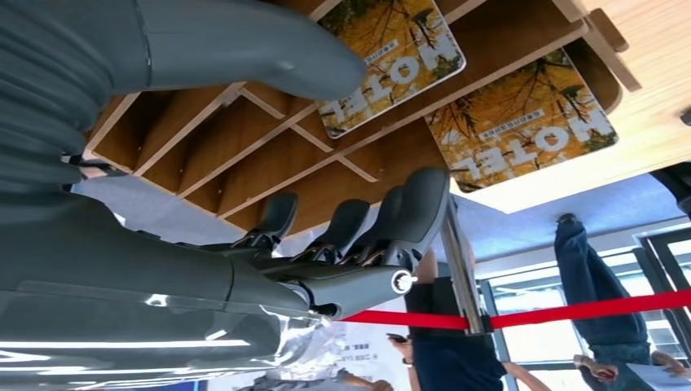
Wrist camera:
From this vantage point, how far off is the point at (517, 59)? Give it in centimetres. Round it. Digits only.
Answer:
12
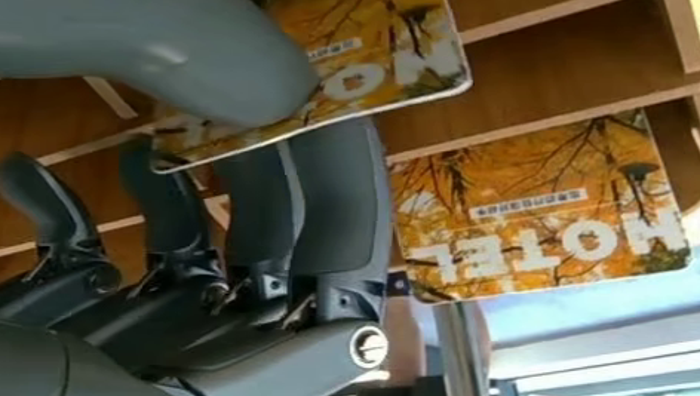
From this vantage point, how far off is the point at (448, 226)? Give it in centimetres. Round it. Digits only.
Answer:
16
